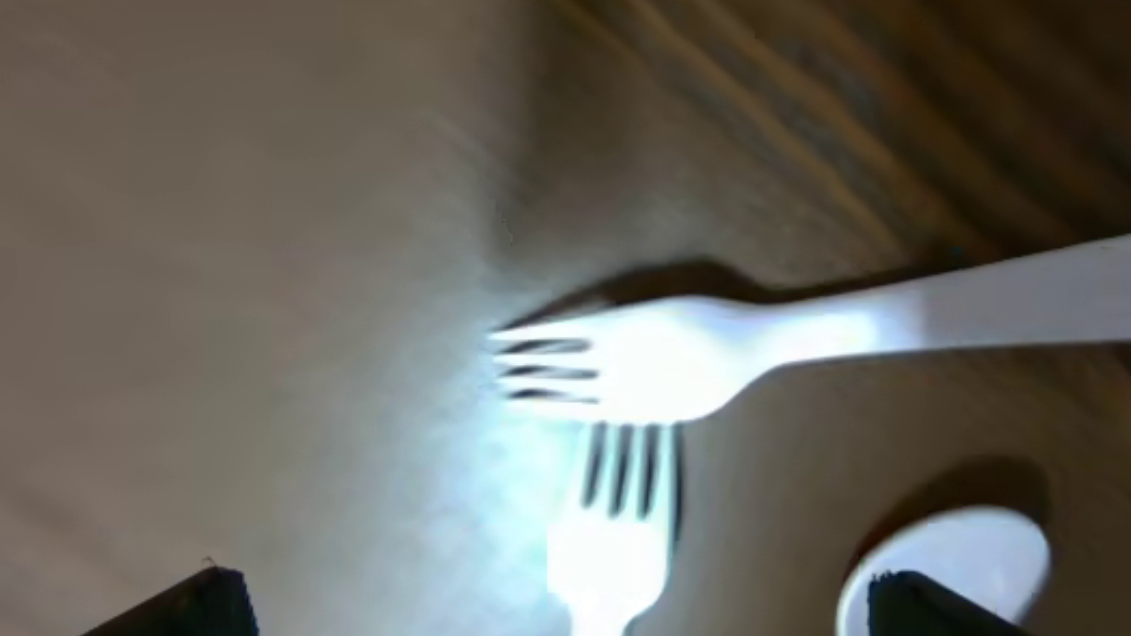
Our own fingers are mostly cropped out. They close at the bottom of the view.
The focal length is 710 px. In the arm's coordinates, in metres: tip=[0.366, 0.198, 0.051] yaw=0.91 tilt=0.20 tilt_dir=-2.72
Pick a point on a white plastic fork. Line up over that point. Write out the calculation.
White plastic fork: pixel (613, 533)
Going straight down, the gripper lands at: (597, 419)
Offset right in the picture ≈ 0.004 m
Offset up in the picture ≈ -0.028 m
Picture right, in the arm's axes = (cos(yaw), sin(yaw)) = (cos(0.91), sin(0.91)) = (0.614, 0.790)
Picture up, in the arm's axes = (-sin(yaw), cos(yaw)) = (-0.790, 0.614)
Move = offset right × picture right + offset up × picture up = 0.004 × (0.614, 0.790) + (-0.028) × (-0.790, 0.614) = (0.025, -0.014) m
Target = tip + move = (0.366, 0.198) + (0.025, -0.014) = (0.391, 0.184) m
Distance to move = √(0.025² + (-0.014)²) = 0.029 m
Lined up before the move (within 0.02 m)? 0.029 ≥ 0.02, so no
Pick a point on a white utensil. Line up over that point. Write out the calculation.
White utensil: pixel (660, 360)
Going straight down, the gripper lands at: (597, 419)
Offset right in the picture ≈ 0.013 m
Offset up in the picture ≈ 0.015 m
Picture right, in the arm's axes = (cos(yaw), sin(yaw)) = (cos(0.91), sin(0.91)) = (0.614, 0.790)
Picture up, in the arm's axes = (-sin(yaw), cos(yaw)) = (-0.790, 0.614)
Move = offset right × picture right + offset up × picture up = 0.013 × (0.614, 0.790) + 0.015 × (-0.790, 0.614) = (-0.004, 0.019) m
Target = tip + move = (0.366, 0.198) + (-0.004, 0.019) = (0.362, 0.217) m
Distance to move = √((-0.004)² + 0.019²) = 0.019 m
Lined up before the move (within 0.02 m)? 0.019 < 0.02, so yes
